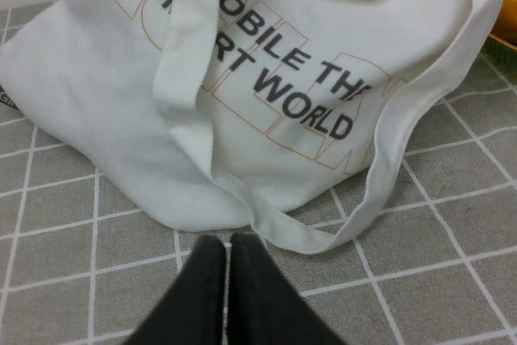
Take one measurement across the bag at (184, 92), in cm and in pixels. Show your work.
Real size ≈ 26.5 cm
Opposite edges: (6, 92), (447, 92)
Size in the image = 447 − 6 = 441 px
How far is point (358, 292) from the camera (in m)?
0.253
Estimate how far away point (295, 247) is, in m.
0.270
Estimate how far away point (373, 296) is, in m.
0.251
